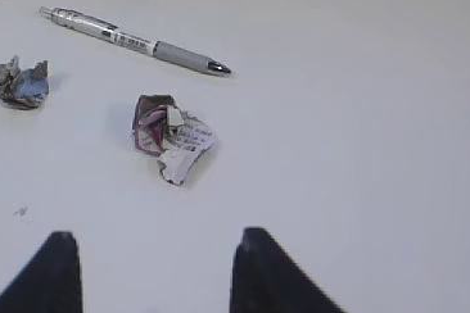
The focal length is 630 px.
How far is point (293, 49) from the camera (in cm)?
45.3
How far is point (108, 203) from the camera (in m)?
0.376
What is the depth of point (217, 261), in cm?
35.4
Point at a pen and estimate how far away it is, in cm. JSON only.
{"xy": [69, 18], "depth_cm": 46.0}
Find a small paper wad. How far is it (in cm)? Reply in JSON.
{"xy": [170, 134], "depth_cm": 38.9}
